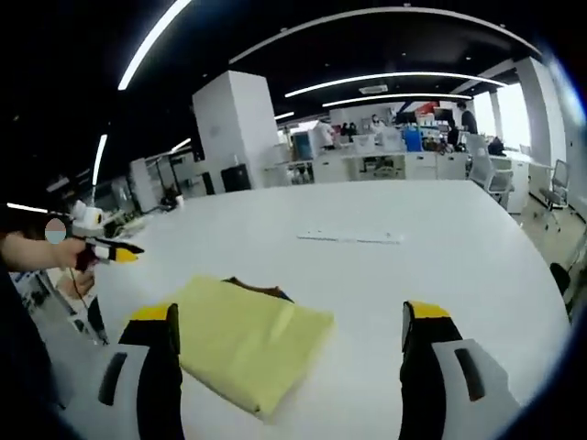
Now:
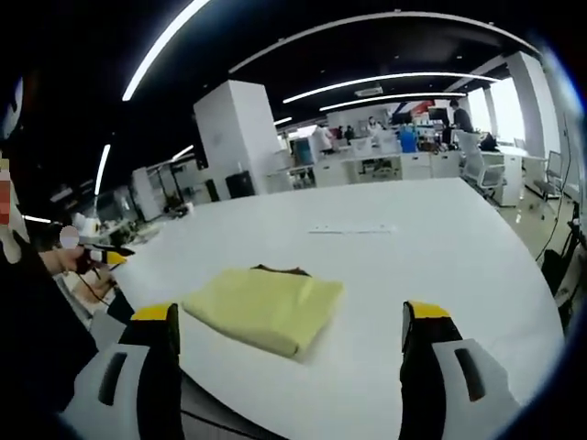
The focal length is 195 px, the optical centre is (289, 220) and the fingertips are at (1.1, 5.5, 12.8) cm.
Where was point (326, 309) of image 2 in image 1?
[308, 352]
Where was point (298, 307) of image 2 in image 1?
[271, 344]
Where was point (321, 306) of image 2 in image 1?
[301, 346]
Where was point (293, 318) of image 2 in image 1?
[262, 360]
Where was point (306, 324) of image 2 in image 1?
[277, 375]
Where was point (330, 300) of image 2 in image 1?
[315, 338]
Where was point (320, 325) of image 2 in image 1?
[296, 378]
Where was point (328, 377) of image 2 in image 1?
out of view
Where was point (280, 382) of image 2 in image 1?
out of view
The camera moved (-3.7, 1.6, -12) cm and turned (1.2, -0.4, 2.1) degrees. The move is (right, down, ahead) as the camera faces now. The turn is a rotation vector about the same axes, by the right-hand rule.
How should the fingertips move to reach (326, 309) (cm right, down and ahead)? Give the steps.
In image 1: (308, 352)
Lens distortion: too large to triangulate
Depth ≈ 33.6 cm
Right of the camera ≈ 7.0 cm
Down from the camera ≈ 16.8 cm
Offset = (right, down, depth) − fingertips = (7.0, 16.8, 33.6) − (1.1, 5.5, 12.8) = (5.9, 11.3, 20.8) cm
Between the fingers? no
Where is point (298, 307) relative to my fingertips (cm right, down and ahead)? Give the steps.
In image 1: (271, 344)
Lens distortion: too large to triangulate
Depth ≈ 35.7 cm
Right of the camera ≈ 1.8 cm
Down from the camera ≈ 17.2 cm
Offset = (right, down, depth) − fingertips = (1.8, 17.2, 35.7) − (1.1, 5.5, 12.8) = (0.7, 11.7, 22.9) cm
Between the fingers? no
